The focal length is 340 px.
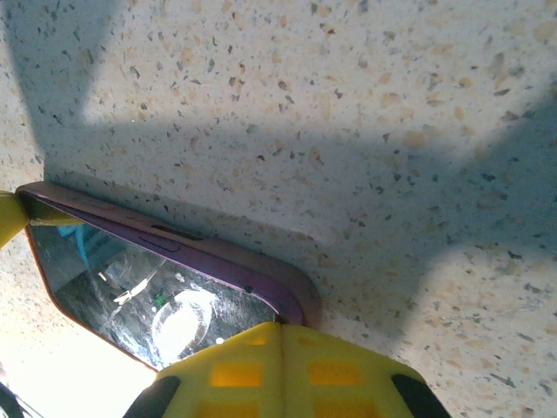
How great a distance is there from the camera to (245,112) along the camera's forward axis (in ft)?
0.30

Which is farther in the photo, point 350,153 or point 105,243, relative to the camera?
point 105,243

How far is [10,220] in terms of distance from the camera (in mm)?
146

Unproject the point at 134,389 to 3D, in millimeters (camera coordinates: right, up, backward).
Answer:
(-84, -102, -194)

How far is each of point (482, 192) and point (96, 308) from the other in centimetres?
16.4

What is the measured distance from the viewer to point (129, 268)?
5.27 inches

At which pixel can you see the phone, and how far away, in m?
(148, 283), 0.131 m

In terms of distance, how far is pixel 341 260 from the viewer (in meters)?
0.09

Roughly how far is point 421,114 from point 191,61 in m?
0.06

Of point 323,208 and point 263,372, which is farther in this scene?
point 323,208

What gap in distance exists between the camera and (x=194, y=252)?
106 millimetres

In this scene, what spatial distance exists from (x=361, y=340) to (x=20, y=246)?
209 mm

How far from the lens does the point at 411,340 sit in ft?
0.30

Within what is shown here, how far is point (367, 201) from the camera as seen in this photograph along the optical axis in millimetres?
84

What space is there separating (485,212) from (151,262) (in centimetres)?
10.8

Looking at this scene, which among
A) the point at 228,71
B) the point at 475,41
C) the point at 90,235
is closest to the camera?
the point at 475,41

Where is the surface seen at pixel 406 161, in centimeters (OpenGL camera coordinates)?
(2.8, 1.1, -7.6)

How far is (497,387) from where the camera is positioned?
0.08 metres
